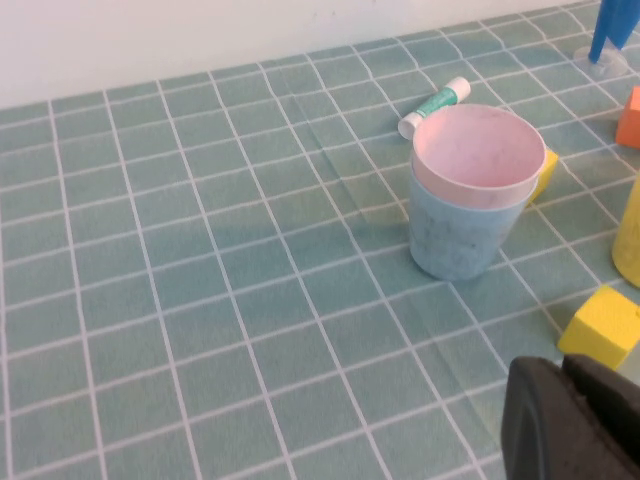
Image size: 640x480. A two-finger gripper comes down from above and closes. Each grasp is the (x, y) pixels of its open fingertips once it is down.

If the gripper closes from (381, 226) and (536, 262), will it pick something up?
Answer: No

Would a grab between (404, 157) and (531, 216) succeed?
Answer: Yes

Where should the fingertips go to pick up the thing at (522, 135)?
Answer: [[400, 164], [544, 195]]

